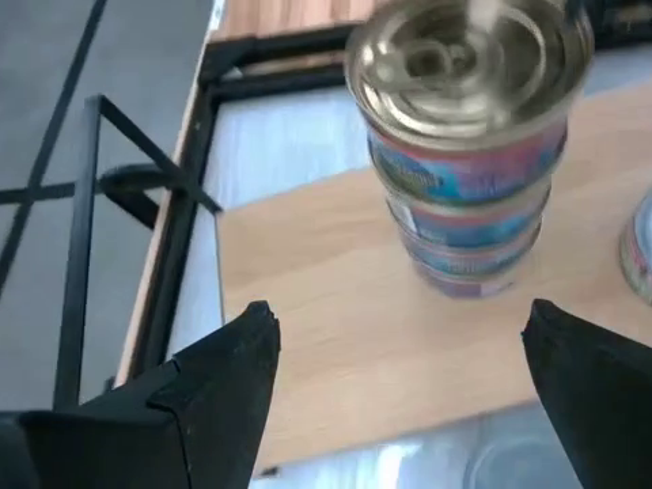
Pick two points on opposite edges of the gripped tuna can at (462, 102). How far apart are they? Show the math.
Actual size ≈ 7.1 cm
Edge pixels: (357, 102), (572, 102)
Size in pixels = 572 − 357 = 215 px
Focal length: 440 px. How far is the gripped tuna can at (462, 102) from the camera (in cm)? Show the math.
Distance = focal length × actual size ÷ size in pixels = 440 × 7.1 ÷ 215 = 14.5 cm
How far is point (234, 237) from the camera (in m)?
0.338
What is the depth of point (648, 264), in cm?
24.3
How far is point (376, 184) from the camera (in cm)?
33.7
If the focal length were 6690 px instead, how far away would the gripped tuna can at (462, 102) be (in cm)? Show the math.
Distance = focal length × actual size ÷ size in pixels = 6690 × 7.1 ÷ 215 = 220.9 cm
